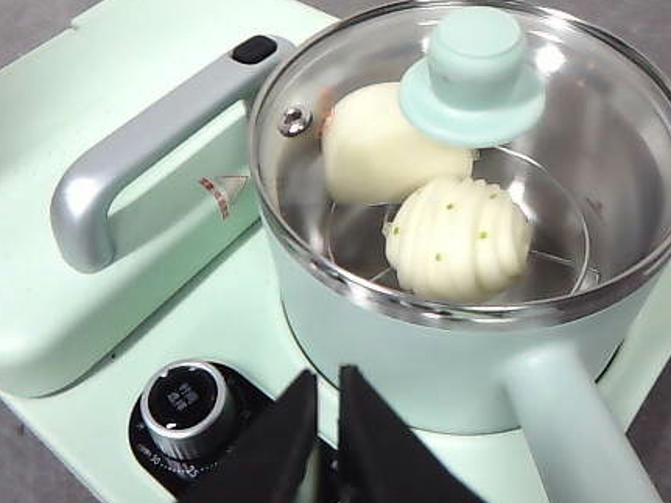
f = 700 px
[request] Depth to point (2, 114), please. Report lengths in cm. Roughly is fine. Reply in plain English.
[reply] The range from the camera to point (2, 114) is 35 cm.
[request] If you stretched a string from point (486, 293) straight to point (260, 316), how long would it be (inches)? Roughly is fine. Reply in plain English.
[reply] The segment joining point (486, 293) and point (260, 316) has a length of 4 in.
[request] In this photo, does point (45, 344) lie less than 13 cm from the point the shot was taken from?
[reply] No.
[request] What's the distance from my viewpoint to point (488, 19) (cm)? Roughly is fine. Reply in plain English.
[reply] Seen from the camera, point (488, 19) lies at a depth of 22 cm.
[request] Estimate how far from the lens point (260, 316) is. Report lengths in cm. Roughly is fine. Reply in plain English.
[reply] Relative to the camera, point (260, 316) sits at a depth of 31 cm.
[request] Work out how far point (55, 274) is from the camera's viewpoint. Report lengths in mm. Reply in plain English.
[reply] The camera sees point (55, 274) at a depth of 288 mm.
